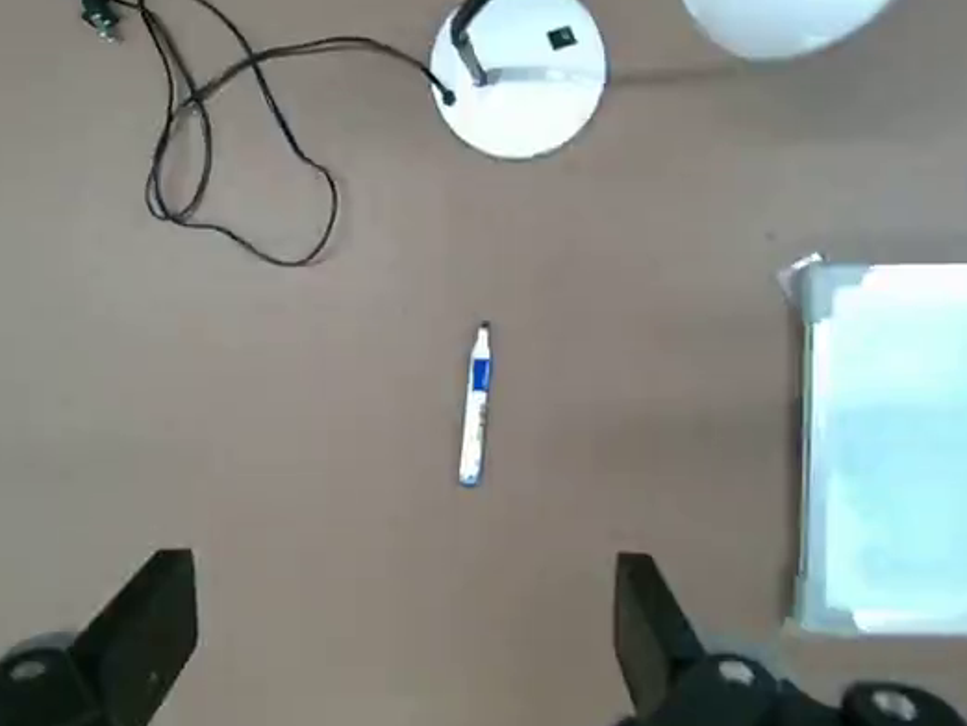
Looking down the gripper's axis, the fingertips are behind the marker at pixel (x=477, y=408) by 43 centimeters.
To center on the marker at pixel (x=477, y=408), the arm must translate right.
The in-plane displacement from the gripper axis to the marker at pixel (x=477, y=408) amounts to 2 centimeters to the right and 7 centimeters down.
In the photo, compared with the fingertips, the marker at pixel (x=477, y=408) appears higher.
